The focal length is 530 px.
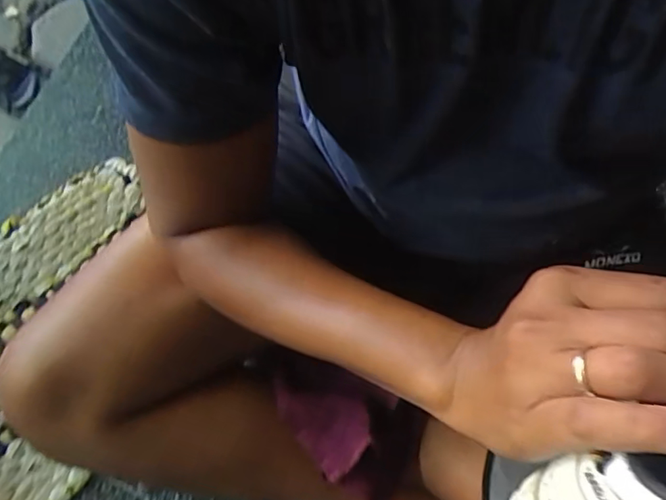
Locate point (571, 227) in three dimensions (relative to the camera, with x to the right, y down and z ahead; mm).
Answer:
(187, -18, 420)

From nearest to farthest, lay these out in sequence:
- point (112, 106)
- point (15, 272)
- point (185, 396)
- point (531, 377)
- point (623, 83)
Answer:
point (531, 377) < point (623, 83) < point (185, 396) < point (15, 272) < point (112, 106)

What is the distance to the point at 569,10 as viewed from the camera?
0.809 ft

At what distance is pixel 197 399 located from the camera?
465 mm

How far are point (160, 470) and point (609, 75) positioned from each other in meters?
0.439

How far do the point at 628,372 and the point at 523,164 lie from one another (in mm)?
186

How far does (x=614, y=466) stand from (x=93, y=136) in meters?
0.889

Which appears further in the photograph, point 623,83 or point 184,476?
point 184,476

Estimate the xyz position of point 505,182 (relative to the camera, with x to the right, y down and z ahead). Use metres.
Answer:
(0.118, -0.046, 0.364)

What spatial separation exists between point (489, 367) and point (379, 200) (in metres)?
0.229

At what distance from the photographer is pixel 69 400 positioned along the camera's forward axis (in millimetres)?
412

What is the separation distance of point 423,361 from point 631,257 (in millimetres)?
281

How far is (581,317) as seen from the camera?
21.3 cm

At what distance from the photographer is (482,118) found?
12.50 inches

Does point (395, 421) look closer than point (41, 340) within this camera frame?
No

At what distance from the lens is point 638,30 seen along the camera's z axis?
0.240 meters

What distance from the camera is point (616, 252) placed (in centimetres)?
47.6

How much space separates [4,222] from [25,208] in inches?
1.52

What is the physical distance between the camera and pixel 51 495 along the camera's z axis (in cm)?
70.8

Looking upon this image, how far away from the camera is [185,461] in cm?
45.8

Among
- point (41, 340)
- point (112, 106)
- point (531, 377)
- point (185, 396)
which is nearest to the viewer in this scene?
point (531, 377)

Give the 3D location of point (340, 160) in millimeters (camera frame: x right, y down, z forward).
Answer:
(6, -80, 474)

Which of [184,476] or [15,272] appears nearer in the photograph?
[184,476]
